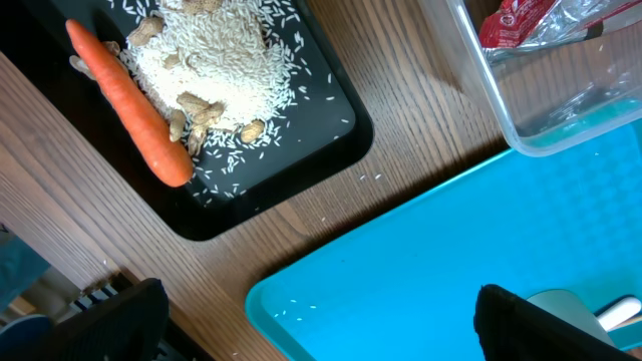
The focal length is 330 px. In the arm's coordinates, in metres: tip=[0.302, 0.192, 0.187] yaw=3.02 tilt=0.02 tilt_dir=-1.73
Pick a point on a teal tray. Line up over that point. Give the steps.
Teal tray: at (527, 226)
Spot straight below the gripper: (321, 122)
Offset right in the picture ≈ 0.199 m
Offset up in the picture ≈ -0.098 m
Picture right, in the arm's axes = (cos(yaw), sin(yaw)) = (cos(3.02), sin(3.02)) = (-0.993, 0.121)
Picture up, in the arm's axes = (-sin(yaw), cos(yaw)) = (-0.121, -0.993)
Move = offset right × picture right + offset up × picture up = 0.199 × (-0.993, 0.121) + (-0.098) × (-0.121, -0.993) = (-0.186, 0.121) m
Goal = tip + move = (0.302, 0.192) + (-0.186, 0.121) = (0.116, 0.313) m
Distance to move = √((-0.186)² + 0.121²) = 0.222 m
Lined up already (within 0.02 m)? 0.222 ≥ 0.02, so no
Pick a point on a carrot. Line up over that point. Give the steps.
Carrot: at (164, 153)
Spot straight below the gripper: (321, 122)
Offset right in the picture ≈ -0.124 m
Offset up in the picture ≈ -0.019 m
Picture right, in the arm's axes = (cos(yaw), sin(yaw)) = (cos(3.02), sin(3.02)) = (-0.993, 0.121)
Picture up, in the arm's axes = (-sin(yaw), cos(yaw)) = (-0.121, -0.993)
Move = offset right × picture right + offset up × picture up = -0.124 × (-0.993, 0.121) + (-0.019) × (-0.121, -0.993) = (0.125, 0.004) m
Goal = tip + move = (0.302, 0.192) + (0.125, 0.004) = (0.427, 0.196) m
Distance to move = √(0.125² + 0.004²) = 0.125 m
Lined up already (within 0.02 m)? 0.125 ≥ 0.02, so no
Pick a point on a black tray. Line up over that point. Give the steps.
Black tray: at (324, 143)
Spot straight below the gripper: (321, 122)
Offset right in the picture ≈ 0.003 m
Offset up in the picture ≈ -0.019 m
Picture right, in the arm's axes = (cos(yaw), sin(yaw)) = (cos(3.02), sin(3.02)) = (-0.993, 0.121)
Picture up, in the arm's axes = (-sin(yaw), cos(yaw)) = (-0.121, -0.993)
Move = offset right × picture right + offset up × picture up = 0.003 × (-0.993, 0.121) + (-0.019) × (-0.121, -0.993) = (-0.001, 0.019) m
Goal = tip + move = (0.302, 0.192) + (-0.001, 0.019) = (0.301, 0.211) m
Distance to move = √((-0.001)² + 0.019²) = 0.019 m
Lined up already (within 0.02 m)? 0.019 < 0.02, so yes
